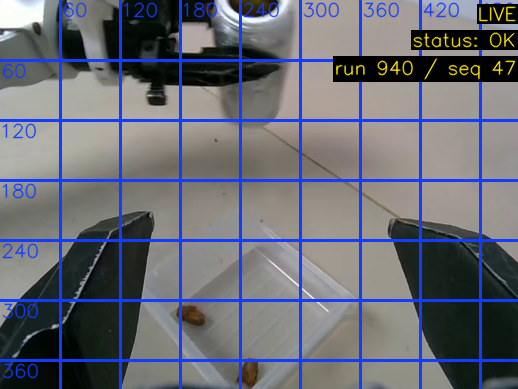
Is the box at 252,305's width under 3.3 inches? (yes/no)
No.
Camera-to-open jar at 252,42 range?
Roughly 9.0 inches.
